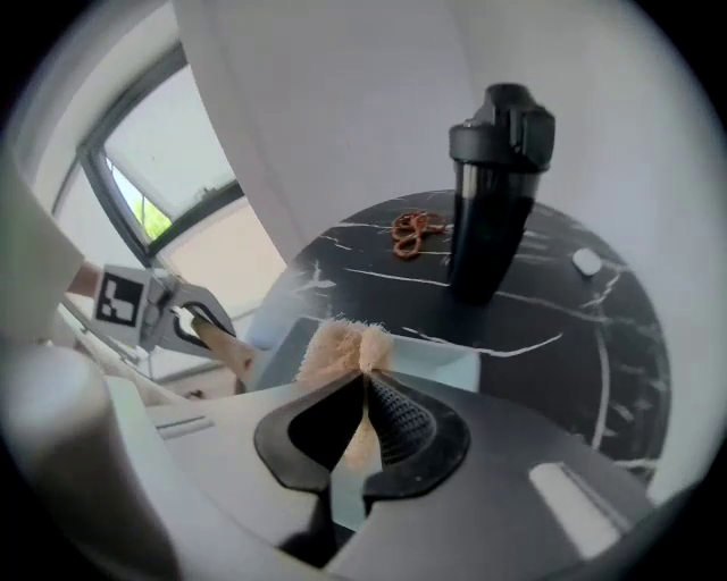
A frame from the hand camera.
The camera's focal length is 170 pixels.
the black bottle seen at x=494, y=194 distance from lens (centimeters) ... 11
measured depth of the fuzzy tan cloth seen at x=341, y=351 (centimeters) ... 11
range to the spot at pixel x=295, y=148 (centimeters) ... 47
the spot at pixel x=408, y=388 distance from viewpoint (centimeters) ... 8
farther target (the spot at pixel x=331, y=281, the spot at pixel x=331, y=317) ... spot at pixel x=331, y=281
the spot at pixel x=441, y=188 camera range (centimeters) ... 75
the spot at pixel x=225, y=262 or the spot at pixel x=429, y=187 farther away ... spot at pixel x=225, y=262
